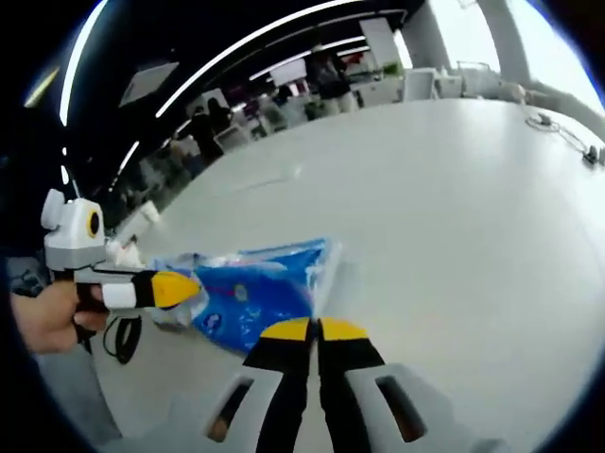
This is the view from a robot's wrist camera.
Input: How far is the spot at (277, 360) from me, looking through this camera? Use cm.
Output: The depth is 6.7 cm.
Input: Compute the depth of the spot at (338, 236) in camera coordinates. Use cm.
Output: The spot at (338, 236) sits about 21.4 cm away.
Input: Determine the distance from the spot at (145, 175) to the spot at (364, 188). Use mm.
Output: The distance is about 5767 mm.
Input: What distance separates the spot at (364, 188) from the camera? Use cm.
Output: Roughly 26.6 cm.
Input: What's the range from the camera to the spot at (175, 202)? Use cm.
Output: That's 74.6 cm.
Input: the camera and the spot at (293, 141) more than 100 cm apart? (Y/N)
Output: N
